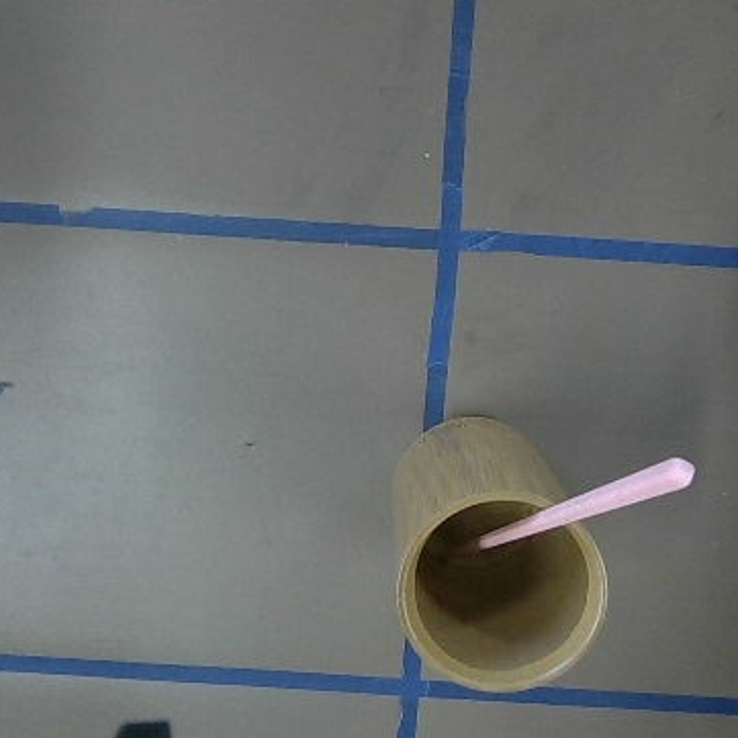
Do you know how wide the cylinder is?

0.075 meters.

